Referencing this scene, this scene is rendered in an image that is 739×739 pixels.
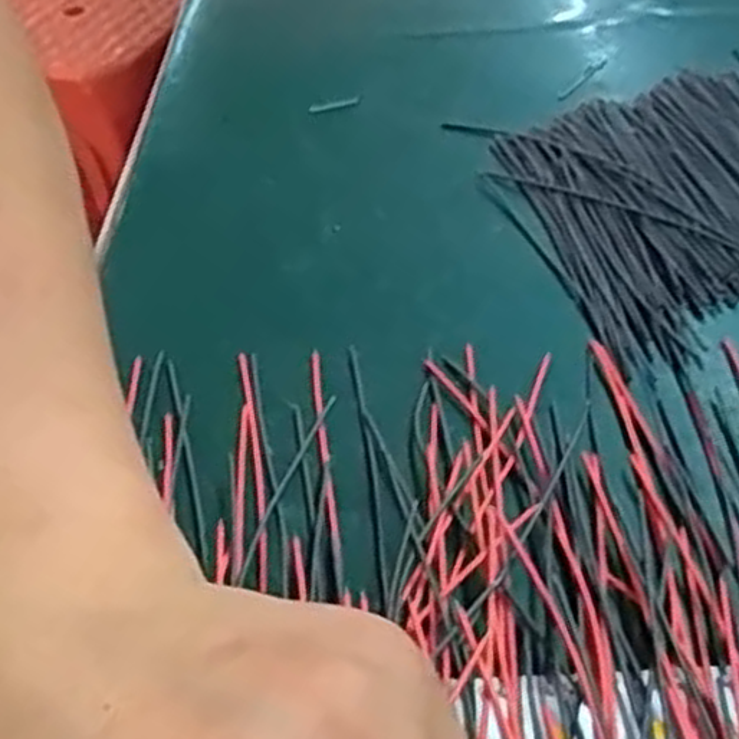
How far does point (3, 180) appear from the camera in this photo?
9.77 inches

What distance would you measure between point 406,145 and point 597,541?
0.207 meters

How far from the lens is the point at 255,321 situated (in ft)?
1.131

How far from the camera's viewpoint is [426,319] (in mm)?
328

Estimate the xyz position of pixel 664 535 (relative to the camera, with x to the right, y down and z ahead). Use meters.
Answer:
(0.074, 0.041, 0.255)

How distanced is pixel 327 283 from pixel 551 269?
0.247ft

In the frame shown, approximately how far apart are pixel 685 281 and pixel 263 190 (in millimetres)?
160

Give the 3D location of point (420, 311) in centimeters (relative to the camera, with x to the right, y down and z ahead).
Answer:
(1.6, -1.9, 33.1)

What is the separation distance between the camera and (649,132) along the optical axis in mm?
393

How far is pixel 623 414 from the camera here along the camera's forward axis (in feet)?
0.954

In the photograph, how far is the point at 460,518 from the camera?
0.262 metres

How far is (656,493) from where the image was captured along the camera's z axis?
0.266m

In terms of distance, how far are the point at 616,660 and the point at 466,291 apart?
14.2 centimetres

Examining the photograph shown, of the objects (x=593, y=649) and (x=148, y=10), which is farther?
(x=148, y=10)

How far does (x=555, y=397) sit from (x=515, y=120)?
0.159 meters

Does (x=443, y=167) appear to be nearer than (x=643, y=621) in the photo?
No

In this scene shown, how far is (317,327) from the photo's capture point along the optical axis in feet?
1.091

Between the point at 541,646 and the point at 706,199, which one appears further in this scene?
the point at 706,199

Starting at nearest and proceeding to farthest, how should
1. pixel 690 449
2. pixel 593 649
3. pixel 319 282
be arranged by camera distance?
1. pixel 593 649
2. pixel 690 449
3. pixel 319 282

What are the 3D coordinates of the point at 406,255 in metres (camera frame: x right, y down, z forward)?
(0.013, -0.039, 0.359)

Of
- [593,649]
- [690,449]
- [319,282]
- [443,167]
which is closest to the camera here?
[593,649]

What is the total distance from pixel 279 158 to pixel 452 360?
0.449 feet

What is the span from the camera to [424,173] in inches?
15.65
